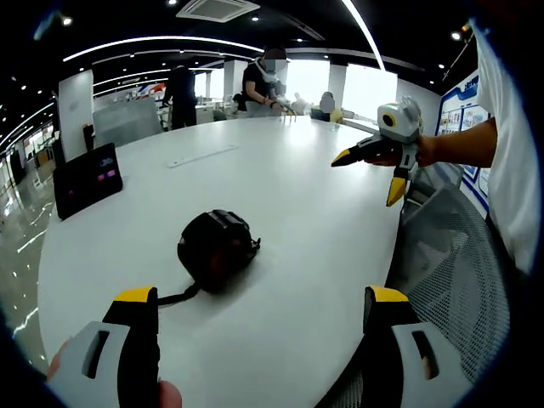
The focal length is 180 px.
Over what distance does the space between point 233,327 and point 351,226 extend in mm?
274

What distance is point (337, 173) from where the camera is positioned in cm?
53.8

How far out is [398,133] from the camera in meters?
0.22

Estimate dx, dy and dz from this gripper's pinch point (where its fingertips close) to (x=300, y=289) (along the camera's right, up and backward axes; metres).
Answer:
(0.040, -0.050, -0.099)

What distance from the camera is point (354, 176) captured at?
541 millimetres

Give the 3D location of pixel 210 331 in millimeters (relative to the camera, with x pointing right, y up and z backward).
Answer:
(-64, -140, -159)

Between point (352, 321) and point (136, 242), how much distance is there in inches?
13.80

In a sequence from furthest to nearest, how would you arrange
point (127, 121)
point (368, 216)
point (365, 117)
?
point (365, 117) > point (127, 121) > point (368, 216)

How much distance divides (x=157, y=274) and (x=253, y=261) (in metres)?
0.14

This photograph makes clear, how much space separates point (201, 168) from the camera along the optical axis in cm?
49.2

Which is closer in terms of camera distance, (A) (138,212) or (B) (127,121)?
(A) (138,212)

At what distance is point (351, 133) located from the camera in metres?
1.32

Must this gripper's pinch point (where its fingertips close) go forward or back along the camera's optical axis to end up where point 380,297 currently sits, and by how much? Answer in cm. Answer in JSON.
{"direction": "back", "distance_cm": 3.5}

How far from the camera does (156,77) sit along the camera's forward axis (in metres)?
4.20

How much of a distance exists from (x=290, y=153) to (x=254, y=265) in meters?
0.51

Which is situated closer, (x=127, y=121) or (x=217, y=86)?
(x=127, y=121)

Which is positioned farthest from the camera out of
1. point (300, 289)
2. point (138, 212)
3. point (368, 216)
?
point (368, 216)

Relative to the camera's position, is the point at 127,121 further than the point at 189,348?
Yes

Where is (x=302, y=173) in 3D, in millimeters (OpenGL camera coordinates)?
(100, 95, -506)

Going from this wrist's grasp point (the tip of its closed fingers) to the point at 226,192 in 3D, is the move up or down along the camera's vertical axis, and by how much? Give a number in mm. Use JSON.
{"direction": "up", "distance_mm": 90}

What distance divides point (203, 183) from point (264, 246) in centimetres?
24.5

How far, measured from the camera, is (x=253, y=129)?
3.268ft

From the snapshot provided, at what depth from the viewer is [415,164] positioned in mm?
221

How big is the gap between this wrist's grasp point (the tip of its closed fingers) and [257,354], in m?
0.10

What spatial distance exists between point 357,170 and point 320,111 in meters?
1.62

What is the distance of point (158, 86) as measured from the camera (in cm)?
439.0

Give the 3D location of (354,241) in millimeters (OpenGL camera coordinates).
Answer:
(156, -63, -289)
